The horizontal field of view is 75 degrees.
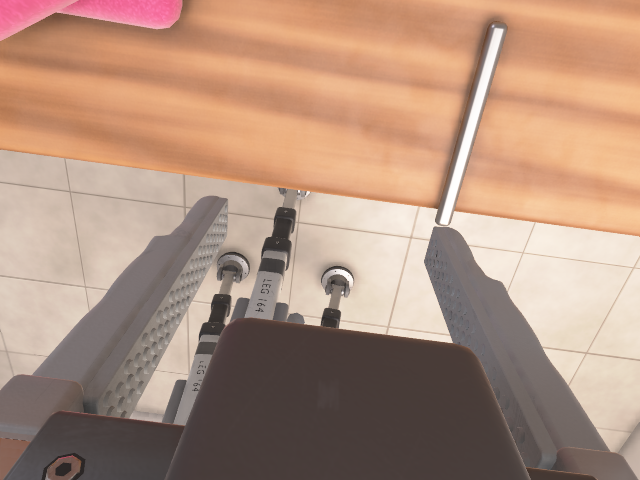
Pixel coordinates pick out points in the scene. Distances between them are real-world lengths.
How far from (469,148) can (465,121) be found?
0.071 feet

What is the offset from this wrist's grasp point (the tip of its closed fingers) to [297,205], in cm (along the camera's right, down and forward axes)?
(-6.5, -9.1, 98.3)

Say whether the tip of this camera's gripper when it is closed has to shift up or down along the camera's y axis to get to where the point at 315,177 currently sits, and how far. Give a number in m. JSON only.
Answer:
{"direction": "up", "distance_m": 0.050}

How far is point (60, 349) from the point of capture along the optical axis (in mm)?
84

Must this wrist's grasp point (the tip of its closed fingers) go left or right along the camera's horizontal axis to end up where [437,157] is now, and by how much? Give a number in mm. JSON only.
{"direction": "right", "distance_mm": 93}

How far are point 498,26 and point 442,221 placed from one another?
0.495 feet

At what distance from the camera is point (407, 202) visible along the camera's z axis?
0.37m

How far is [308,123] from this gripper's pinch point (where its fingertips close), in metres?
0.19

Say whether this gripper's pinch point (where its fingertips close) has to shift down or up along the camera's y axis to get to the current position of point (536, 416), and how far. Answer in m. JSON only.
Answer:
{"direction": "down", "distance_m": 0.039}

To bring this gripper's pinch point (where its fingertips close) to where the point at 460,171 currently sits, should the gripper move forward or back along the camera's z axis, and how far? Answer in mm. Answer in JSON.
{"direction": "forward", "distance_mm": 171}

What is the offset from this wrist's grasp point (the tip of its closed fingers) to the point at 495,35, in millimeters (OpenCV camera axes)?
(120, -140, 125)

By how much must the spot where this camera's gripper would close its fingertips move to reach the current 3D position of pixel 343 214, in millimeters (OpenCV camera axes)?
(61, -67, 989)

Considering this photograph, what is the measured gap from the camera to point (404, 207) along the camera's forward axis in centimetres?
113.9

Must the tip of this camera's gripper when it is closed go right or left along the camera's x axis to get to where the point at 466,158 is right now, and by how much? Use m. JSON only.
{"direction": "right", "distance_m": 0.114}

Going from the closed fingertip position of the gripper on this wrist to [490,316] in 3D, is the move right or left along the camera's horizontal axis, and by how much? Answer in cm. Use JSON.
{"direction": "right", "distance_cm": 4.2}

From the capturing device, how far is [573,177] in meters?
0.35

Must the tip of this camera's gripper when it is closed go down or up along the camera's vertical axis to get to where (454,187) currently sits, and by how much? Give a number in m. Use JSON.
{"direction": "up", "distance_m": 0.040}

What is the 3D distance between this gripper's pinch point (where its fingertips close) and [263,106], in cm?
20.0

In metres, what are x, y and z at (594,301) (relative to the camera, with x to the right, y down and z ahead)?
(0.817, 0.183, 1.246)
